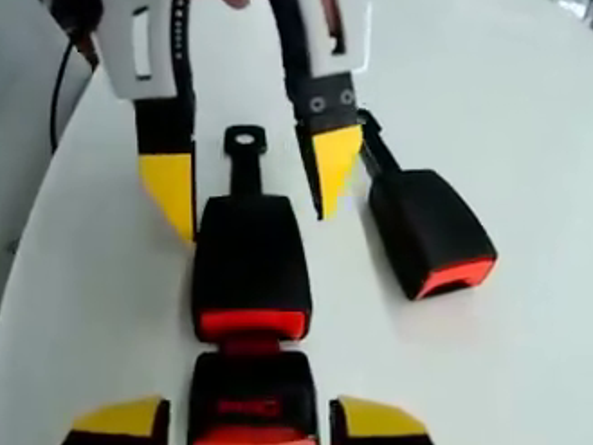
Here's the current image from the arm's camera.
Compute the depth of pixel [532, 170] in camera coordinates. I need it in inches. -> 10.6 inches.
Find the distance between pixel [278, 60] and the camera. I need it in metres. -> 0.327 metres.
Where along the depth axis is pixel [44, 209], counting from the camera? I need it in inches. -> 7.9 inches.
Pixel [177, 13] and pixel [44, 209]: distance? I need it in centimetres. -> 15.9 centimetres.
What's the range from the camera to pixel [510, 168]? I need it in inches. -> 10.5 inches.
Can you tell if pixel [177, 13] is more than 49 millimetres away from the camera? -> Yes.
